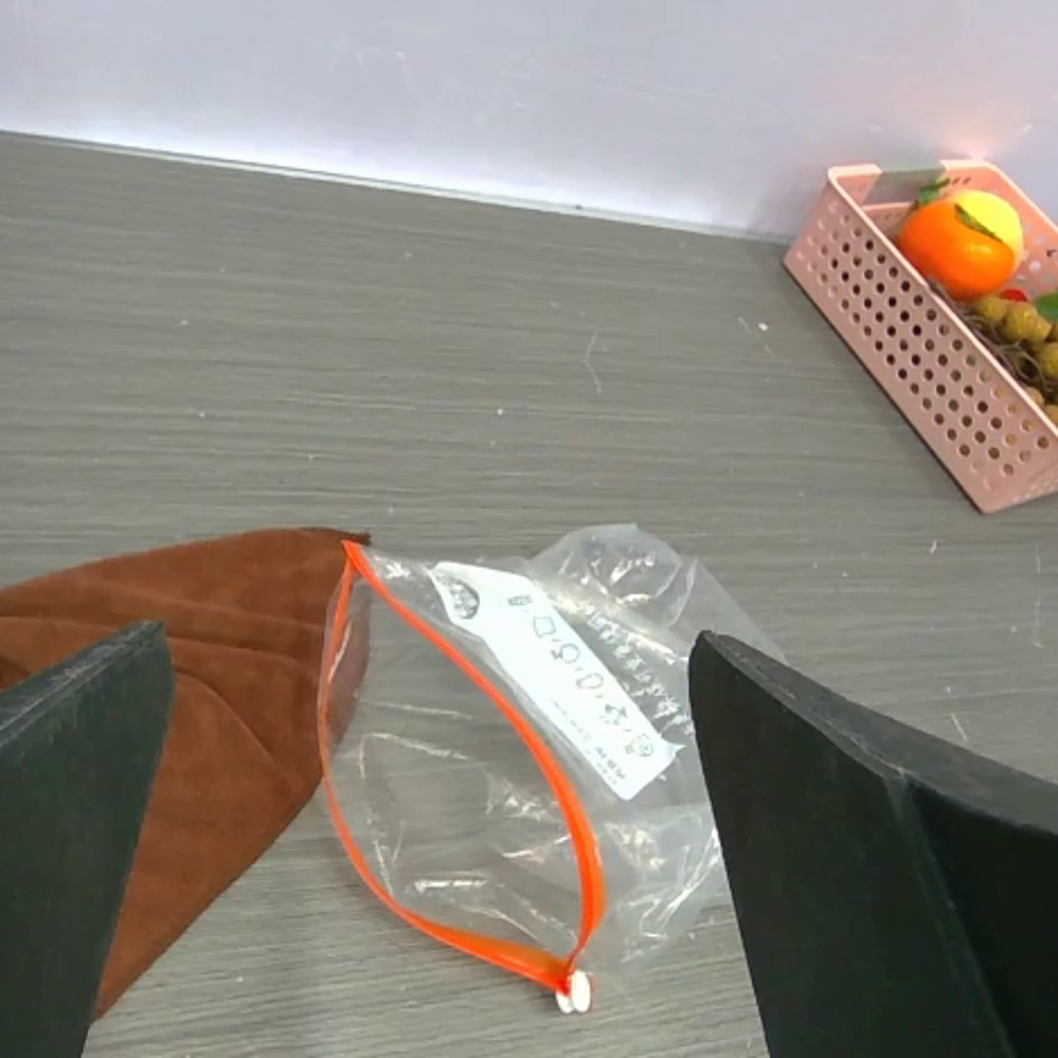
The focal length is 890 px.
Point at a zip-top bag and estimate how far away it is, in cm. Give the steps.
Pixel: (518, 793)
Edges: (479, 956), (578, 533)
Size in pixels = √((578 − 479)² + (956 − 533)²) = 434 px
Real size ≈ 22.1 cm
Distance from the camera = focal length × real size ÷ size in pixels = 890 × 22.1 ÷ 434 = 45.3 cm
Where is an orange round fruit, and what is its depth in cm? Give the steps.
Pixel: (953, 253)
Edges: (909, 215), (999, 287)
Size in pixels = √((999 − 909)² + (287 − 215)²) = 115 px
Real size ≈ 8.7 cm
Distance from the camera = focal length × real size ÷ size in pixels = 890 × 8.7 ÷ 115 = 67.3 cm
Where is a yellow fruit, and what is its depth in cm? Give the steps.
Pixel: (989, 208)
Edges: (968, 189), (1023, 248)
Size in pixels = √((1023 − 968)² + (248 − 189)²) = 81 px
Real size ≈ 6.7 cm
Distance from the camera = focal length × real size ÷ size in pixels = 890 × 6.7 ÷ 81 = 73.6 cm
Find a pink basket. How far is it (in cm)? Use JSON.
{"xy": [964, 404], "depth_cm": 61.8}
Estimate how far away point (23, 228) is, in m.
0.54
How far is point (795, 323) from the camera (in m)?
0.70
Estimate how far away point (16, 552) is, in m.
0.43
